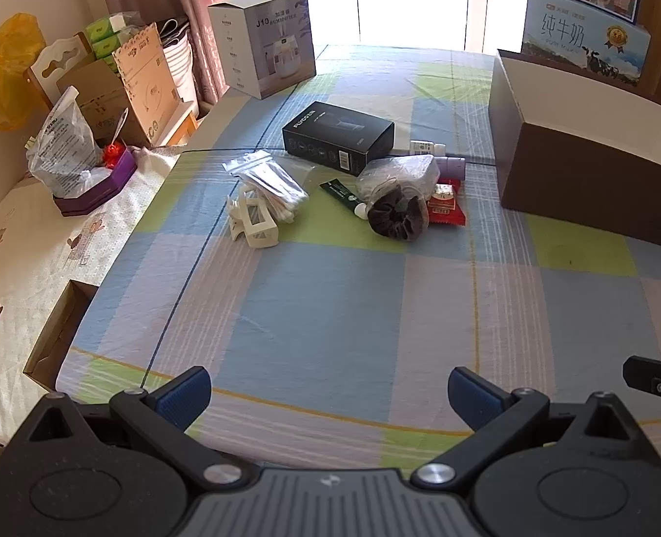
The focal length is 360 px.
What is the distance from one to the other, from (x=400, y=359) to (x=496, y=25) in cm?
182.8

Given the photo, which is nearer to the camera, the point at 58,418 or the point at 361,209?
the point at 58,418

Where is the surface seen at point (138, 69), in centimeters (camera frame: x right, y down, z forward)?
(-66.2, -69.8, 100.3)

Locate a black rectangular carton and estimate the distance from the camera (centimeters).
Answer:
(339, 135), 43.0 centimeters

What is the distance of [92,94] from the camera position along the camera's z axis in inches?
36.05

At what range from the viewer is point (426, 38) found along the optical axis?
5.007 feet

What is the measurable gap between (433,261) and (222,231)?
0.234 meters

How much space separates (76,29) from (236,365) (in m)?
2.068

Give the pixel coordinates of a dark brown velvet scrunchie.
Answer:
(398, 214)

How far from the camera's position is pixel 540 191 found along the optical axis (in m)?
0.355

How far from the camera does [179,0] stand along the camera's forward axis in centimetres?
124.0

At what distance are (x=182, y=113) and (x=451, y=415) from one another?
4.764 feet

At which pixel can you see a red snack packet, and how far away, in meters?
(445, 206), 0.372 meters

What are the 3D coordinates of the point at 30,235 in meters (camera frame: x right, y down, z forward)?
(-0.981, -0.121, 0.893)

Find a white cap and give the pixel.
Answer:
(361, 211)

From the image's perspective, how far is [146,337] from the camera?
12.70 inches

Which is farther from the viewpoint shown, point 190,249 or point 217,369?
point 190,249

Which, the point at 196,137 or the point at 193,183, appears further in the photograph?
the point at 196,137

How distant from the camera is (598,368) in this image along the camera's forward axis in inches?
10.29

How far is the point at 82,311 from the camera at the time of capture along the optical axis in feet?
1.982

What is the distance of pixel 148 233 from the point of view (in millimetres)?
416
